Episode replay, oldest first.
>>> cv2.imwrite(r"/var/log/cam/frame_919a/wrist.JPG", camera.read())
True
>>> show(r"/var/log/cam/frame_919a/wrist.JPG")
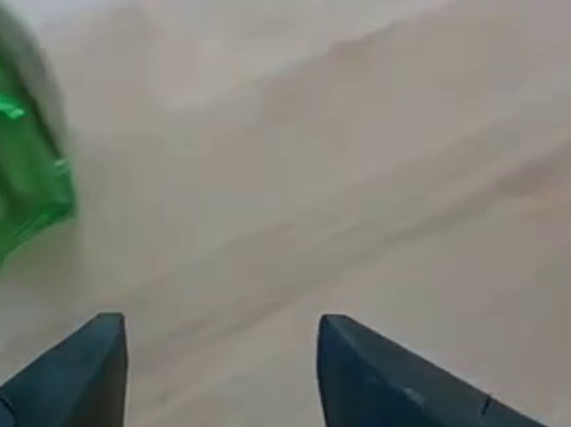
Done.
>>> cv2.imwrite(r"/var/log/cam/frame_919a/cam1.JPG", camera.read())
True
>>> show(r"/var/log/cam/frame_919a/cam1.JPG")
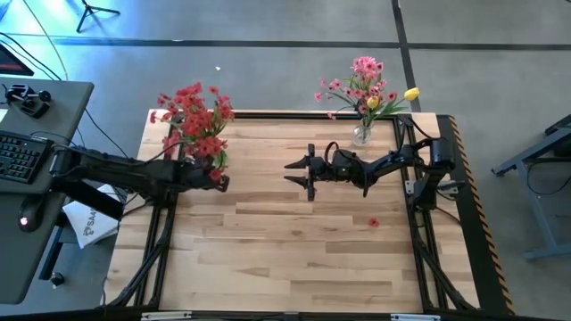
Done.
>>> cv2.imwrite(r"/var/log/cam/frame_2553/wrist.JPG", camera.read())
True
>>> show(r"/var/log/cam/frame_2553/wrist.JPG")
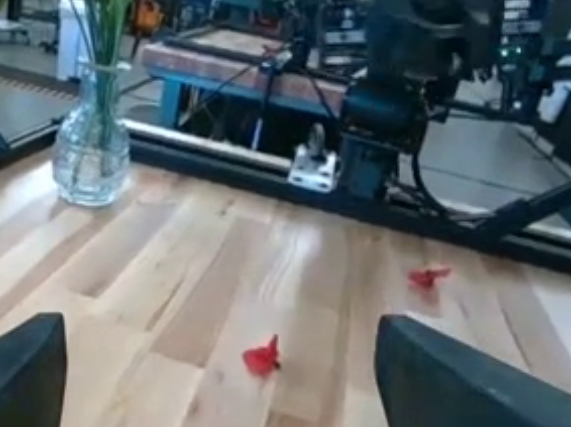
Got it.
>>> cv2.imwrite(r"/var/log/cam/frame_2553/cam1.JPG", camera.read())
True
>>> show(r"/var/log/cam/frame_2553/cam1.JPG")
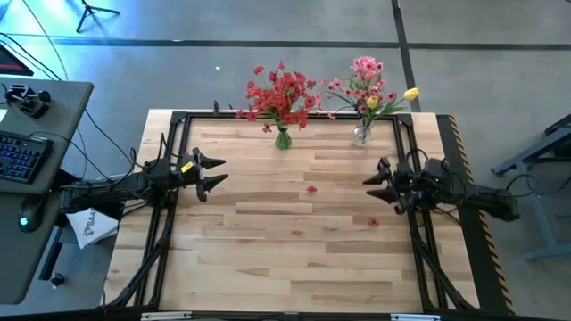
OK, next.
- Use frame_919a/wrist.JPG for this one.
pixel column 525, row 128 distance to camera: 23.6cm.
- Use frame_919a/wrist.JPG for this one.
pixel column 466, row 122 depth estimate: 23.1cm.
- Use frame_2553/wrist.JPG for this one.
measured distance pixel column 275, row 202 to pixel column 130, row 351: 37.1cm.
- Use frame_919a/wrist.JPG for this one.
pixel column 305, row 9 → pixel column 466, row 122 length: 6.6cm.
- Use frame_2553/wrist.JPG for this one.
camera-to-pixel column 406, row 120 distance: 70.7cm.
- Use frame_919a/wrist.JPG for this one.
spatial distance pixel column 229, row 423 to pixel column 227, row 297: 3.5cm.
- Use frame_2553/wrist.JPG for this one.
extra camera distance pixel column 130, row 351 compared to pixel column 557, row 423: 32.6cm.
